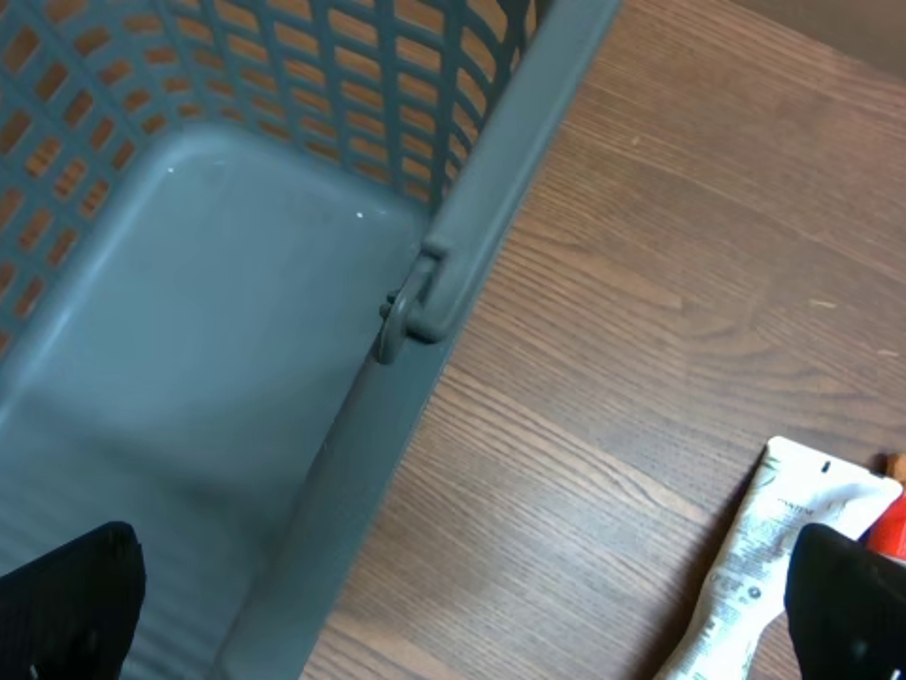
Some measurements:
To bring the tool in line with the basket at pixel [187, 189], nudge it left.
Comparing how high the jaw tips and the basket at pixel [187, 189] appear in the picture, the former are lower.
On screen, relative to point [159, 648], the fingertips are higher.
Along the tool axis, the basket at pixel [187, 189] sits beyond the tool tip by 35.0 cm.
